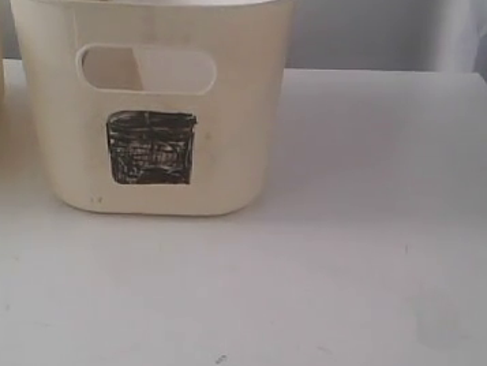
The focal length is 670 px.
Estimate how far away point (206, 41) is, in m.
0.370
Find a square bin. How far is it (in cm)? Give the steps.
Position in the image: (236, 120)
Opposite edges: (30, 93), (278, 93)
Apparent size = 278 - 30 = 248 px
Physical size ≈ 15.2 cm
Distance = focal length × physical size / apparent size = 670 × 15.2 / 248 = 41.1 cm
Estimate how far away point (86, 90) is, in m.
0.397
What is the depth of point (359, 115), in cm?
61.8
